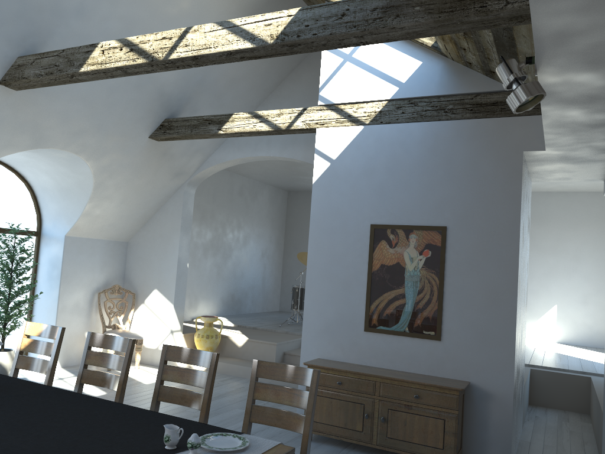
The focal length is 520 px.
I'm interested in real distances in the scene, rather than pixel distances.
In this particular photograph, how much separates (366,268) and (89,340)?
257 centimetres

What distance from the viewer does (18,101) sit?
511 centimetres

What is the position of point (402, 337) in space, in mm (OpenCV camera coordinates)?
(942, 1037, 4930)

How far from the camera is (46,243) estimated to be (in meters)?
7.37

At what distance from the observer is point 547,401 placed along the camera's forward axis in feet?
22.7

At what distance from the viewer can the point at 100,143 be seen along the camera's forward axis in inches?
245

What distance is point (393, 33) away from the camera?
3.25 metres

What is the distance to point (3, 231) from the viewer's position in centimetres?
696

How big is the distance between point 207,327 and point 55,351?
389 centimetres

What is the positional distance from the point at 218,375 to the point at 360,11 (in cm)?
565

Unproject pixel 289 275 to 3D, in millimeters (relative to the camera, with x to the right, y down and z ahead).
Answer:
(-309, 1185, 12738)

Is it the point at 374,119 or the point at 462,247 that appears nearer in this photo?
the point at 462,247

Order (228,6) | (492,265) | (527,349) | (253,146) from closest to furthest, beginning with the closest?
(492,265) → (228,6) → (253,146) → (527,349)

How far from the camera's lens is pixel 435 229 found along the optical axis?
4884 millimetres

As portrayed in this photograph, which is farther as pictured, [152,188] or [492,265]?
[152,188]

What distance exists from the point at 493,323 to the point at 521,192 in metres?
1.18

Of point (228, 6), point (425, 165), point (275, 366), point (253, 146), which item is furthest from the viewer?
point (253, 146)

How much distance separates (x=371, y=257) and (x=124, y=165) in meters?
3.57

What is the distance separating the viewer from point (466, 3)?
2988 mm

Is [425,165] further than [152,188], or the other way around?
[152,188]

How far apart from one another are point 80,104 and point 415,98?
351 cm

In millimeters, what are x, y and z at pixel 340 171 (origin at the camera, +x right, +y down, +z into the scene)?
(391, -567, 5378)

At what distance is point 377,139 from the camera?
17.2ft
